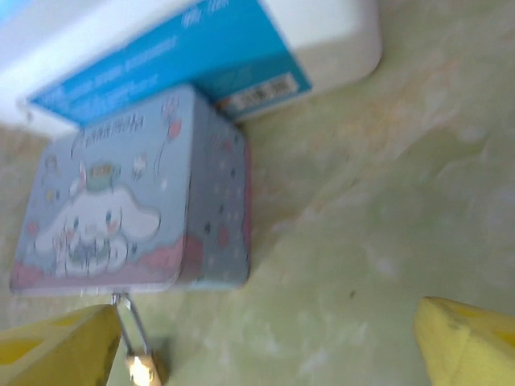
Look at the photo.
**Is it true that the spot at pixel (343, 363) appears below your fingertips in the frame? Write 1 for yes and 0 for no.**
1

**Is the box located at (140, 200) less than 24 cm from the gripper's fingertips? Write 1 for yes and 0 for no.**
1

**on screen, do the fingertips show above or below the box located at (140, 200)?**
below

